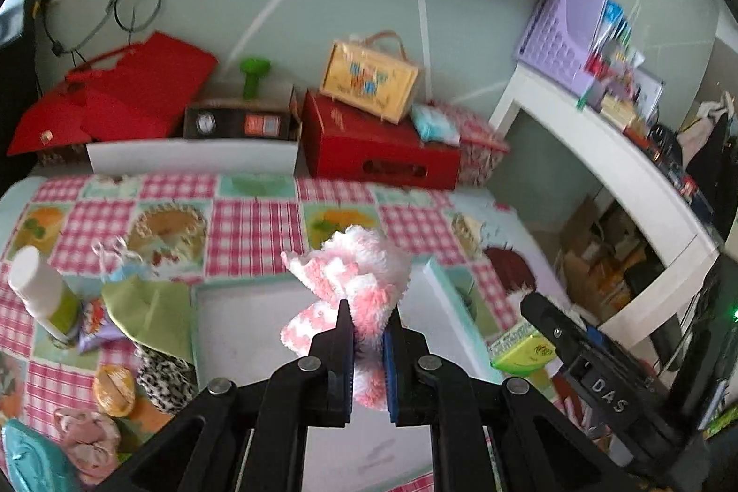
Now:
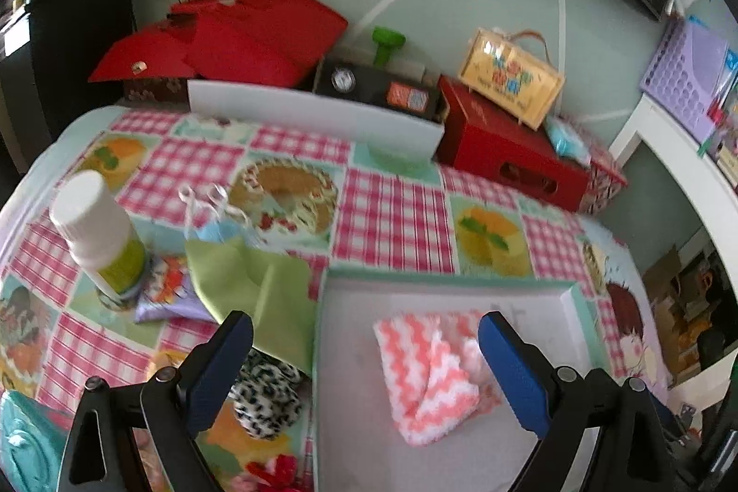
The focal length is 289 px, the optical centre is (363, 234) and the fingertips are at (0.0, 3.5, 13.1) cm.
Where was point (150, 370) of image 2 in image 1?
[96, 385]
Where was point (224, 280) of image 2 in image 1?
[126, 307]
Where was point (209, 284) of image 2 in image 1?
[118, 311]
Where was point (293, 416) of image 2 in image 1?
[189, 395]
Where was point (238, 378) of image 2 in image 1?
[145, 371]
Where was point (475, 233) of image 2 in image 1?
[327, 232]
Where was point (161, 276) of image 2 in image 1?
[90, 314]
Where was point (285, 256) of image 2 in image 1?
[168, 282]
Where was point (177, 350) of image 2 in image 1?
[110, 367]
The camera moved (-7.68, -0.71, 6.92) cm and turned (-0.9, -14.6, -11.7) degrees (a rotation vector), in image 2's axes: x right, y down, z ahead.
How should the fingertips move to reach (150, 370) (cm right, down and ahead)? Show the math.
Match in image 1: (96, 385)
Lens distortion: large, but it mostly cancels out here
Corrected for the turn = (96, 385) rotated by (0.9, 14.6, 11.7) degrees = (191, 313)
Parallax in y = 313 - 370 = -57 px
Pixels from centre = 313 - 234 = 79 px
Depth = (focal length × move down - pixels from centre × move ahead) / parallax = (289 × (-0.71) - 79 × 6.92) / (-57) = (-205.19 - 546.68) / (-57) = -751.87 / (-57) = 13.2 cm
Right of the camera ≈ -13.7 cm
Down from the camera ≈ 8.8 cm
From the fingertips = (right, down, depth) - fingertips = (-13.7, 8.8, 13.2) - (0.0, 3.5, 13.1) = (-13.7, 5.3, 0.1) cm
Between the fingers? no
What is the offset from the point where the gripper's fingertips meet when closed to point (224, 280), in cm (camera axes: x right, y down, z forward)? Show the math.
Match in image 1: (126, 307)
Lens distortion: too large to triangulate
Depth by eye ≈ 16.3 cm
Right of the camera ≈ -8.7 cm
Down from the camera ≈ 2.8 cm
From the fingertips = (right, down, depth) - fingertips = (-8.7, 2.8, 16.3) - (0.0, 3.5, 13.1) = (-8.7, -0.7, 3.2) cm
Between the fingers? no
